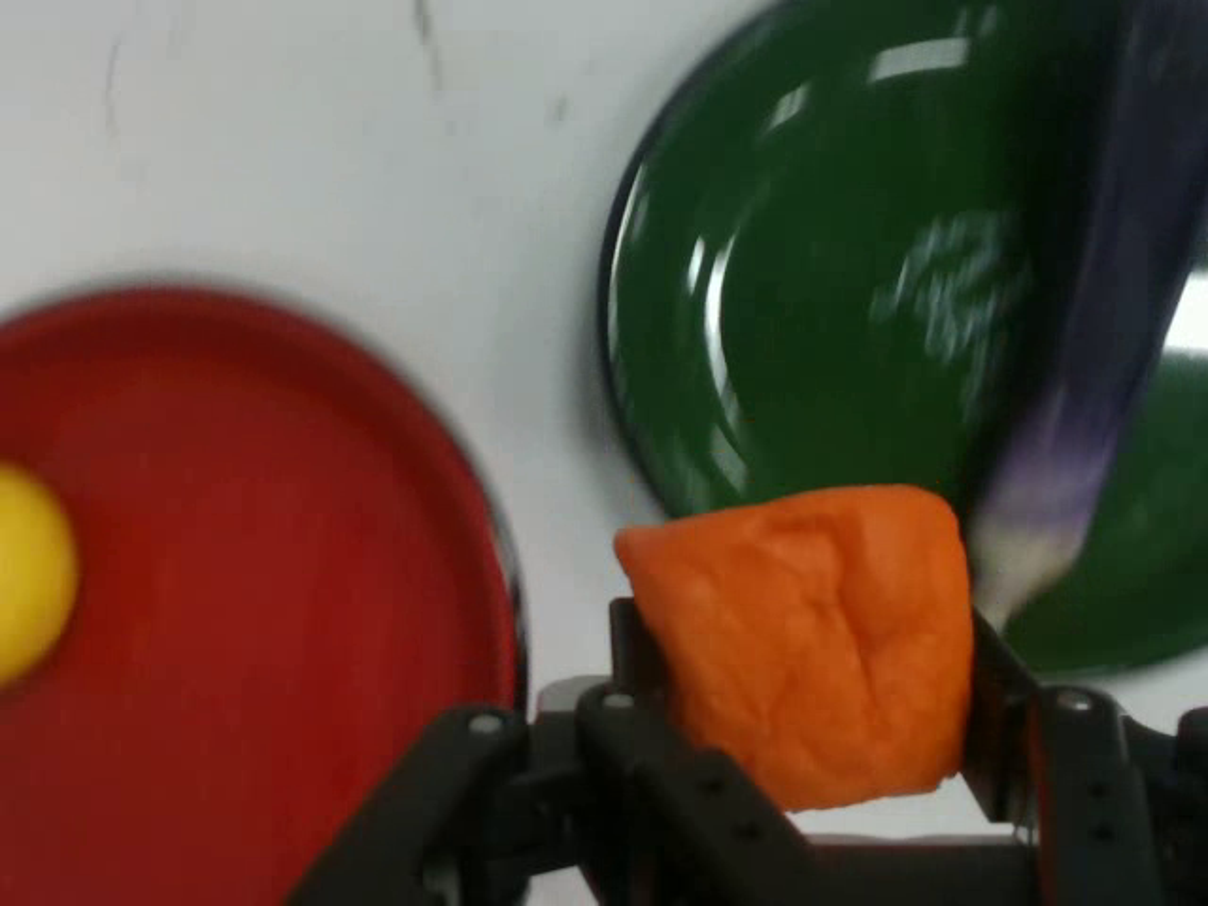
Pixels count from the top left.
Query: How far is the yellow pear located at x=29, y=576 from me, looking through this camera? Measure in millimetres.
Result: 341 millimetres
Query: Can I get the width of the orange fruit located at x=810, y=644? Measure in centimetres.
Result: 4.2 centimetres
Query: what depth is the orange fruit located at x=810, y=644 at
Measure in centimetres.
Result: 15.2 centimetres
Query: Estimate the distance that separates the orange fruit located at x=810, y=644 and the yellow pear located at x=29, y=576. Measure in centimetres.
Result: 27.4 centimetres
